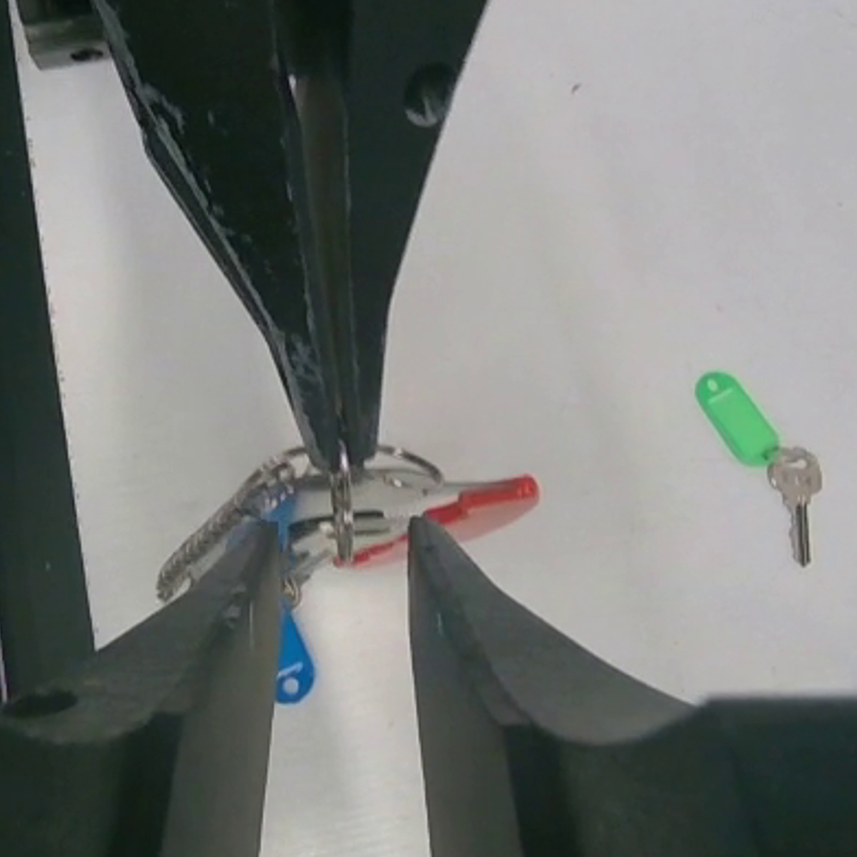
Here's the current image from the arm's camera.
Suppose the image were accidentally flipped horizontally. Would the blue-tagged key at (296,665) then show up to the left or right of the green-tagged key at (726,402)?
right
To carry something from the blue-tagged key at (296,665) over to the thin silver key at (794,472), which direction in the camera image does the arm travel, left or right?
right
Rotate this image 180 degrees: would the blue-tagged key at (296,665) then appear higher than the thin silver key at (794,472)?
yes
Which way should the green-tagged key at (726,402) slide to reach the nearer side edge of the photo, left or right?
right
